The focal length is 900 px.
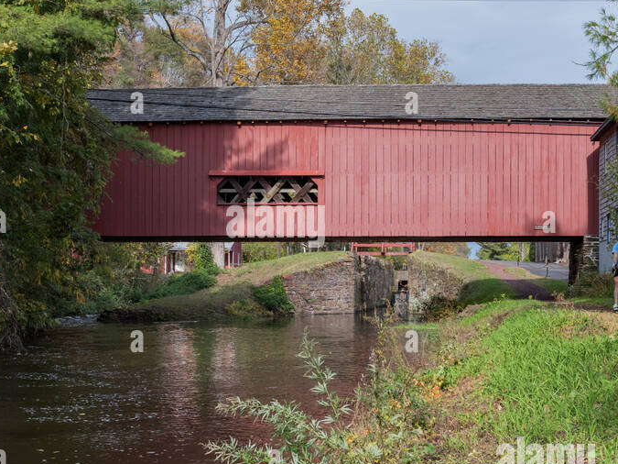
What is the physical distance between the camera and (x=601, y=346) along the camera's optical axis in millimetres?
9482

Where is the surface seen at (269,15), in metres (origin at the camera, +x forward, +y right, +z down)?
(36.20, -1.59, -8.66)

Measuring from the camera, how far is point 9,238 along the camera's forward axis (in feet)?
58.0

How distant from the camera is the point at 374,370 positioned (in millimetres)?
7693

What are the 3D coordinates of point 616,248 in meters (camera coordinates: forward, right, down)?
(15.24, 5.16, 0.29)

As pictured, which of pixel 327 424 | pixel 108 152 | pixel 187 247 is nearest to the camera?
pixel 327 424

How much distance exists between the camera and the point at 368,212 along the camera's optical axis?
2471 centimetres

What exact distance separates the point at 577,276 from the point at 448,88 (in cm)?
660

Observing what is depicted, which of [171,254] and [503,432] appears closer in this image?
[503,432]

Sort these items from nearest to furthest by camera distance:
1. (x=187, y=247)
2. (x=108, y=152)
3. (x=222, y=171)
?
(x=108, y=152)
(x=222, y=171)
(x=187, y=247)

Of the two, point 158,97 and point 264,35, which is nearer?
point 158,97

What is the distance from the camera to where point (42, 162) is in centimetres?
1909

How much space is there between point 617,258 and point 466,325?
9.04 feet

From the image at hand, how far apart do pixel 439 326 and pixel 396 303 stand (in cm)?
1476

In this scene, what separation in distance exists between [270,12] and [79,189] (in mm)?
19159

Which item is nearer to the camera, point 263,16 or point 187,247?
point 263,16

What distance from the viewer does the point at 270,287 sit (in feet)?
110

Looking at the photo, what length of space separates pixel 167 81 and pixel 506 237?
2991 centimetres

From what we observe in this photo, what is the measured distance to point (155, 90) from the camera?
1075 inches

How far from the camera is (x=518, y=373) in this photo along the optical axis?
9084 millimetres

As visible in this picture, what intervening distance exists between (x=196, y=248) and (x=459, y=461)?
3322 cm

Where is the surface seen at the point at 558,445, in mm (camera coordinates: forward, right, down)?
(6138, 1707, 1457)

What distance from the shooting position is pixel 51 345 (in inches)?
815
